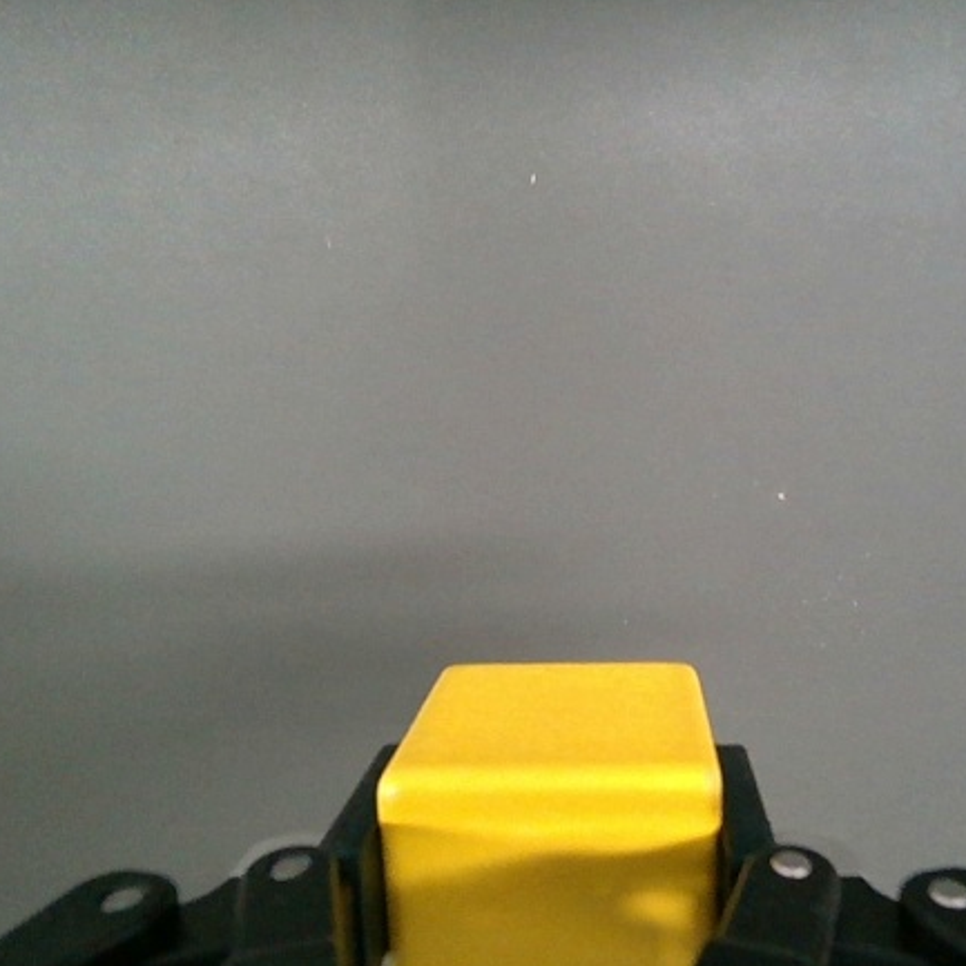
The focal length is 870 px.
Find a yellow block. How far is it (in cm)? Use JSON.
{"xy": [547, 795], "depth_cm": 12.0}
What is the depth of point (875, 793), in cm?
57.6
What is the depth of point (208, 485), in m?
0.524
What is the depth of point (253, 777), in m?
0.572
